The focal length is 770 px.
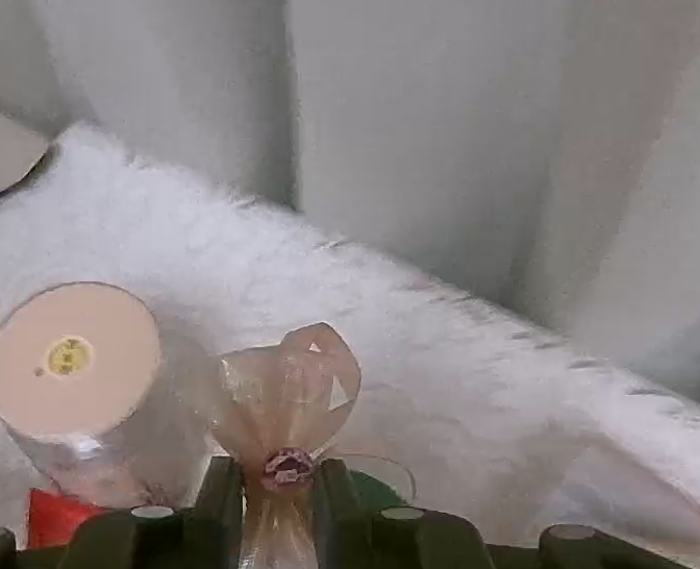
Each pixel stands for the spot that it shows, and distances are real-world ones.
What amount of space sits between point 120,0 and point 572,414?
35.1 centimetres

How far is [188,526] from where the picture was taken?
0.093 meters

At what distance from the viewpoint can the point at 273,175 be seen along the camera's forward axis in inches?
19.01

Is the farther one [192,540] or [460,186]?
[460,186]

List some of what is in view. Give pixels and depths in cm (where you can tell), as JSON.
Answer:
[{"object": "sheer pink pouch", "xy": [290, 455]}, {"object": "red packet", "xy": [60, 518]}, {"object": "large jar", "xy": [81, 393], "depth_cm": 28.9}, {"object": "white fluffy cover", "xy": [472, 341], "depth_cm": 43.7}]

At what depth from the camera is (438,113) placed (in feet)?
1.255

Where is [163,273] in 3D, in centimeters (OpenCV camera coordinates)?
(-11.2, -0.7, 45.5)

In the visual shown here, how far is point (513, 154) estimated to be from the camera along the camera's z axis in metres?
0.375

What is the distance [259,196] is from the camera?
49.7 centimetres

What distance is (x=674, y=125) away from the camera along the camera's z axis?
30.9 centimetres

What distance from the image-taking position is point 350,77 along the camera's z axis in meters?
0.391

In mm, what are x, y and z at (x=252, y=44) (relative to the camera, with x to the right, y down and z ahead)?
(-52, -133, 410)

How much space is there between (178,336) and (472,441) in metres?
0.173

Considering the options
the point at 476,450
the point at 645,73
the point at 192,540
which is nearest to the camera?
the point at 192,540

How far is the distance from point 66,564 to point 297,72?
0.358 metres

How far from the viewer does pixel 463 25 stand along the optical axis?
0.335 meters

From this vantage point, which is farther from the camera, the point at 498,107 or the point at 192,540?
the point at 498,107

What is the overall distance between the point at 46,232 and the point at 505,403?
302 mm
